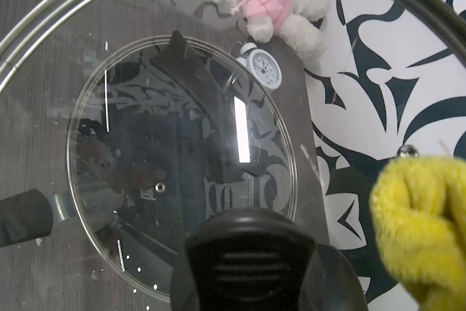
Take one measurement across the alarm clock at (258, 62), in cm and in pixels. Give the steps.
True span ≈ 10.3 cm
Opposite edges: (242, 45), (280, 84)
Apparent span = √((280 - 242)² + (84 - 45)²) = 54 px
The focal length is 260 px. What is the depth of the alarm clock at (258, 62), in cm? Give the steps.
Depth = focal length · true span / apparent span = 260 · 10.3 / 54 = 49.6 cm
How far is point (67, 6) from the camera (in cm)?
12.4
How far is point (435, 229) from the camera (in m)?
0.078
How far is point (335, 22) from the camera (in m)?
0.658
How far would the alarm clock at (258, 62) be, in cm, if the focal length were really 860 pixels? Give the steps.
Depth = focal length · true span / apparent span = 860 · 10.3 / 54 = 164.0 cm
